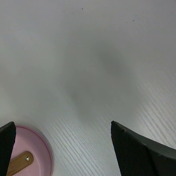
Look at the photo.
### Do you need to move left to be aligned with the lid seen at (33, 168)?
yes

